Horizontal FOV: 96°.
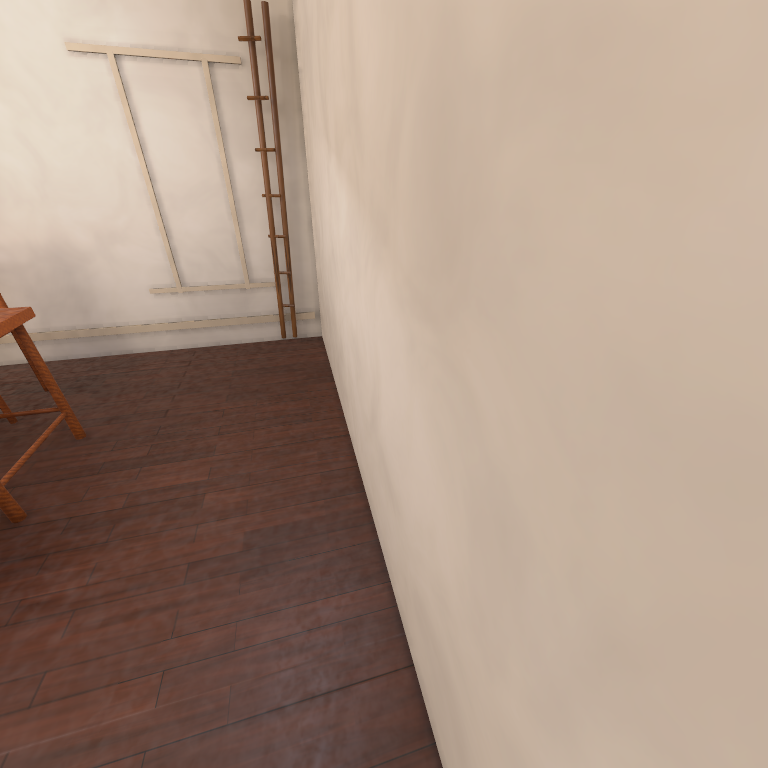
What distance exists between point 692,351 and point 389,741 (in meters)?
1.242

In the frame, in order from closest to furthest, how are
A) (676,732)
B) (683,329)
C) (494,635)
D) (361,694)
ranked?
(683,329)
(676,732)
(494,635)
(361,694)

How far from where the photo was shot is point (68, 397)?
7.754 feet

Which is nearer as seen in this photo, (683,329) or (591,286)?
(683,329)

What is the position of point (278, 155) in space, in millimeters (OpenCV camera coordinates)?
(-744, -1610, 2431)

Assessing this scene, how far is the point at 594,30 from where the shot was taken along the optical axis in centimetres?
23.9

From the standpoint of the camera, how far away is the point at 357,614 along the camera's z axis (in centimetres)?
120.7

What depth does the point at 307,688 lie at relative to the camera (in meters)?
1.031

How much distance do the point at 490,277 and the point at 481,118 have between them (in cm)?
17.0

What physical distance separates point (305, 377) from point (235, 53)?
2.136 metres

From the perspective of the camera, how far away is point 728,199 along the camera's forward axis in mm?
179

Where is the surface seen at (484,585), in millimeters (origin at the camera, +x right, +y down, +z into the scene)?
(151, 303, 519)

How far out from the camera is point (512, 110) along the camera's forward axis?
1.081ft

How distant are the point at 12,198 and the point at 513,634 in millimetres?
3553

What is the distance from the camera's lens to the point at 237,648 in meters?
1.117

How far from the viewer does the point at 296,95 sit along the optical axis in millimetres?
2385

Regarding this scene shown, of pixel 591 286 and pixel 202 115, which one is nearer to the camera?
pixel 591 286

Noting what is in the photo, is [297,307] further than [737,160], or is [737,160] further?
[297,307]

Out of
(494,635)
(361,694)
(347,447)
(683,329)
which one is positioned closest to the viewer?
(683,329)

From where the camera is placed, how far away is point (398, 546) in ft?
3.575

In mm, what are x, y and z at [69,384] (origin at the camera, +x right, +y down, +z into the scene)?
(-2288, 4, 2510)

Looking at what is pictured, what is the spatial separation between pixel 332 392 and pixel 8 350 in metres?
2.611

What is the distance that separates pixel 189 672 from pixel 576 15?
5.229ft
